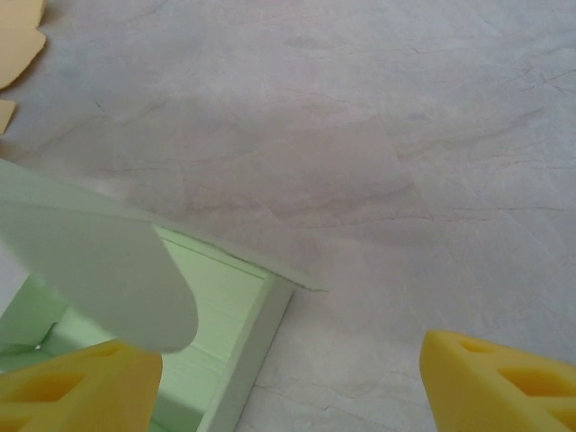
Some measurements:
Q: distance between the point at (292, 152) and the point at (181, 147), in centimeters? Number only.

9.2

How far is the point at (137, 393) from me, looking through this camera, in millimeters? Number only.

81

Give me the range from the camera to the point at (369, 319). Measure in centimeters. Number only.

19.8

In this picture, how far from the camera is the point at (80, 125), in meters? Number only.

0.316

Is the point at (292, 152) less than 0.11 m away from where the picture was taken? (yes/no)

No

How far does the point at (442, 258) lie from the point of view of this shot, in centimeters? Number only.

20.2

